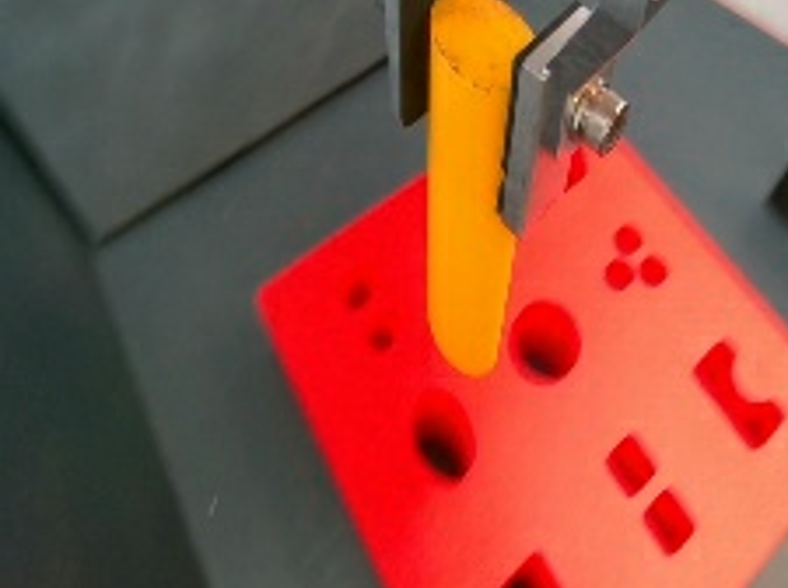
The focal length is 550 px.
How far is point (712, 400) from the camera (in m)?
0.279
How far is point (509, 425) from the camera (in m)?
0.271
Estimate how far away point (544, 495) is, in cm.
25.7
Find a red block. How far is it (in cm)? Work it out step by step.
Pixel: (576, 519)
Opposite edges: (372, 552), (753, 290)
Size in pixels = √((753 - 372)² + (552 - 290)²) = 462 px
Real size ≈ 23.2 cm
Depth = focal length × real size / size in pixels = 550 × 23.2 / 462 = 27.6 cm
